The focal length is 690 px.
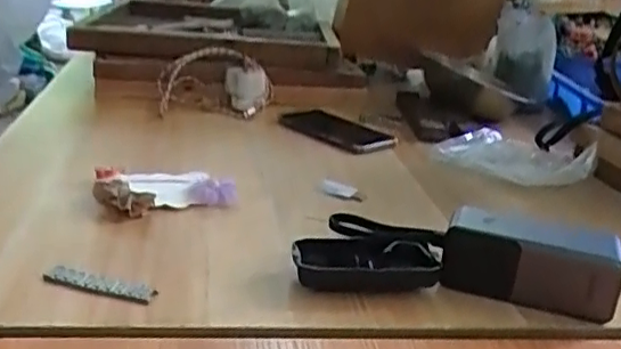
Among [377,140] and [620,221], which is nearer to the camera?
[620,221]

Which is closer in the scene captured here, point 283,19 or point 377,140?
point 377,140

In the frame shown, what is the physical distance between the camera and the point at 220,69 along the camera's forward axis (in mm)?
961

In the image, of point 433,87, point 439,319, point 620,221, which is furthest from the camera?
point 433,87

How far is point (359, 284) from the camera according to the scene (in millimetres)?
514

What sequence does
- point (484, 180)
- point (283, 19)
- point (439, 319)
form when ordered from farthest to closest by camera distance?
point (283, 19) > point (484, 180) > point (439, 319)

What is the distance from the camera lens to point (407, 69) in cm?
131.0

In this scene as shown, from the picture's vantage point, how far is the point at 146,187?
2.143 ft

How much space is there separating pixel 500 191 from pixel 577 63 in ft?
2.207

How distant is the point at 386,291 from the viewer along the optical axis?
52.2 centimetres

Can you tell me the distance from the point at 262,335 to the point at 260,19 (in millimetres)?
834

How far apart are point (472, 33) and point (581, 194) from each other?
0.604m

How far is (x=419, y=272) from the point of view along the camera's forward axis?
1.707 ft

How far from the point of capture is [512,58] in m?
1.140

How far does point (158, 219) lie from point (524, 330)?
315 millimetres

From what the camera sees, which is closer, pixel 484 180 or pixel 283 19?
pixel 484 180

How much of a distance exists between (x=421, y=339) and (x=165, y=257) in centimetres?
21.5

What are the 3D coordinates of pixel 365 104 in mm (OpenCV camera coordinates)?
(84, -108, 1065)

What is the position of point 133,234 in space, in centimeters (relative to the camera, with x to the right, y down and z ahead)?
(-14.8, 5.0, 57.9)

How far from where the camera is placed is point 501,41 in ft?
3.823

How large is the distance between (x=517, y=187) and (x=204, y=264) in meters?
0.413

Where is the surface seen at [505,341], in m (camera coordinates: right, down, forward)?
(0.137, 0.118, 0.487)

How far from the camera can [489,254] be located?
51.9cm
